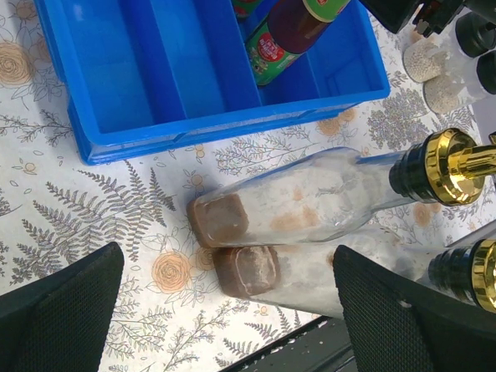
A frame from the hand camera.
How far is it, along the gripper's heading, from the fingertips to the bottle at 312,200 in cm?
~6.1 cm

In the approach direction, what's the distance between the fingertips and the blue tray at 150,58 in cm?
~25.1 cm

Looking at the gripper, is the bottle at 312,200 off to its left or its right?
Right

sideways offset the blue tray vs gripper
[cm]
Left by 8.0 cm

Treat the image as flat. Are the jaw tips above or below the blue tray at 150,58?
Below

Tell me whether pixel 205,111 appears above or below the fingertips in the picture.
Above

